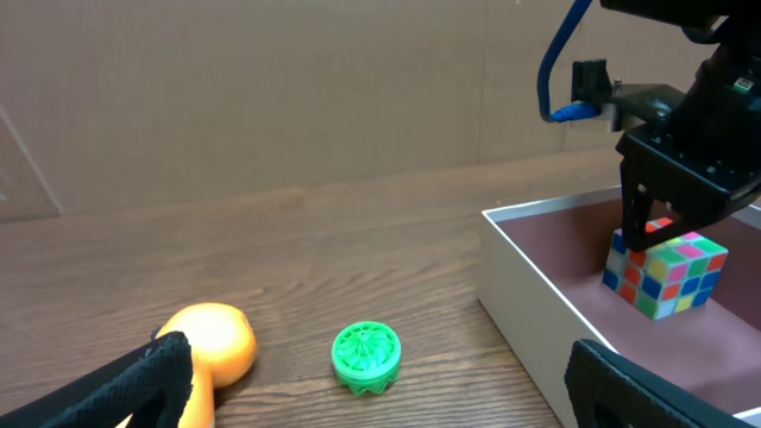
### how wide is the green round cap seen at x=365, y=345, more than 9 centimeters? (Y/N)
N

